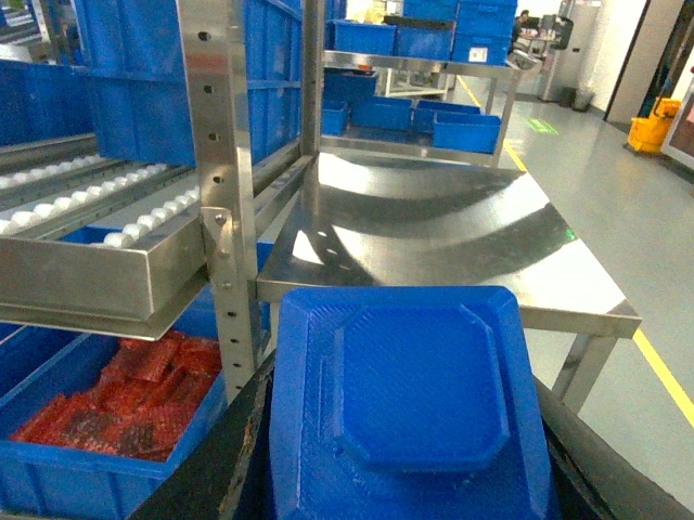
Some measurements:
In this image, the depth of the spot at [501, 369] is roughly 2.9in.
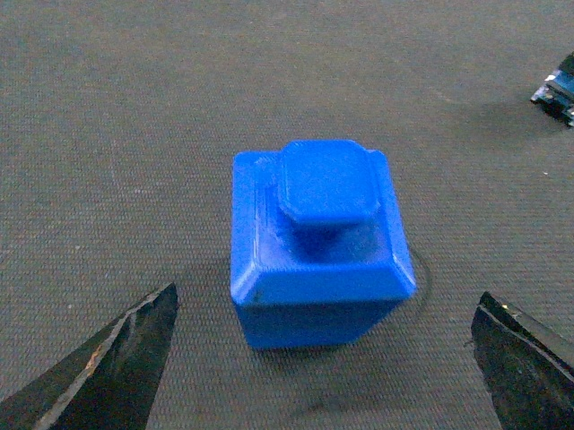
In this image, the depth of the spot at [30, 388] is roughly 2.5in.
